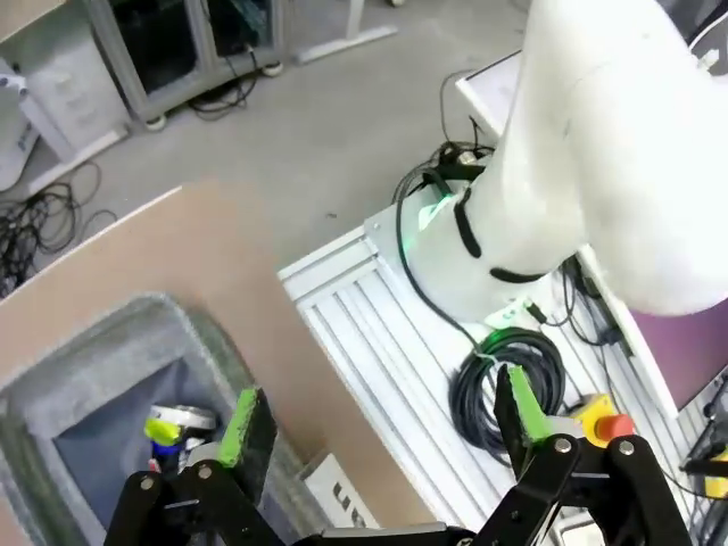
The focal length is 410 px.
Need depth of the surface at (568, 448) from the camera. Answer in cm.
9.0 centimetres
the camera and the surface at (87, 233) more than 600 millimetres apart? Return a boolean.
True
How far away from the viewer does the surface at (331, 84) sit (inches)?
57.6 inches
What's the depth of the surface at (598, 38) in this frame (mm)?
171 millimetres
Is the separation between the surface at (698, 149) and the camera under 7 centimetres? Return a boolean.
False
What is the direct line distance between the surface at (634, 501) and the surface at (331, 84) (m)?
1.614 metres
